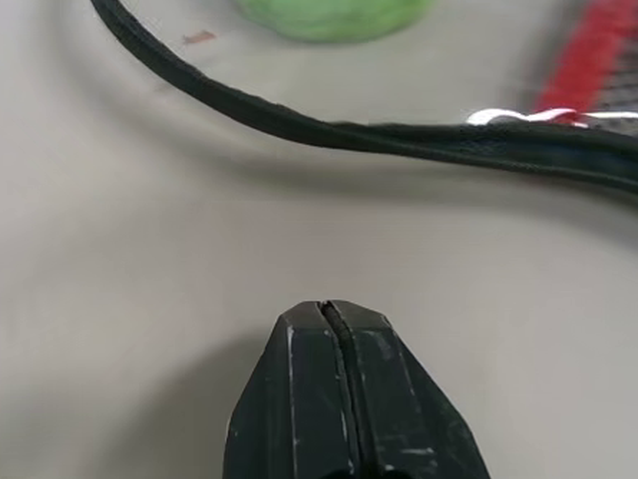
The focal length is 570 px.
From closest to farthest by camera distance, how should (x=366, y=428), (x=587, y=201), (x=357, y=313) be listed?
(x=366, y=428) < (x=357, y=313) < (x=587, y=201)

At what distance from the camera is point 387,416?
6.4 centimetres

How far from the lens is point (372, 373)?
0.070 m

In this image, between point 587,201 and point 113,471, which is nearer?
point 113,471

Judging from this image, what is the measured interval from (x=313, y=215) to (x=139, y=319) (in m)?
0.042

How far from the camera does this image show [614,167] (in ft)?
0.391

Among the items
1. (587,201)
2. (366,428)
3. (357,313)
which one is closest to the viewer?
(366,428)

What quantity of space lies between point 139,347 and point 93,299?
0.051ft

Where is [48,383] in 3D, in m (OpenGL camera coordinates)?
(-0.050, -0.027, -0.100)

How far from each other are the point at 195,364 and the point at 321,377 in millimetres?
41

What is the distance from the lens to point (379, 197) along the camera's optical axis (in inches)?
4.88

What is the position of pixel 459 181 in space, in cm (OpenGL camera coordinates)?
(3.0, 1.2, -12.6)

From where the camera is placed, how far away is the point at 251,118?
13.4 cm

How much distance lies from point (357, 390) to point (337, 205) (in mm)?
61

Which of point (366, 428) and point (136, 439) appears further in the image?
point (136, 439)

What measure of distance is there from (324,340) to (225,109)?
7.8 centimetres

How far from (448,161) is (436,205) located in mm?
10

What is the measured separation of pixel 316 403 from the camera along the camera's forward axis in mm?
65

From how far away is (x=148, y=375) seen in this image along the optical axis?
0.101m

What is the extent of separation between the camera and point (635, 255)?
0.404ft

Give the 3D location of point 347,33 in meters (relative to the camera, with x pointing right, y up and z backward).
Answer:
(0.007, 0.054, -0.154)

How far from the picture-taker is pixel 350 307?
89 millimetres
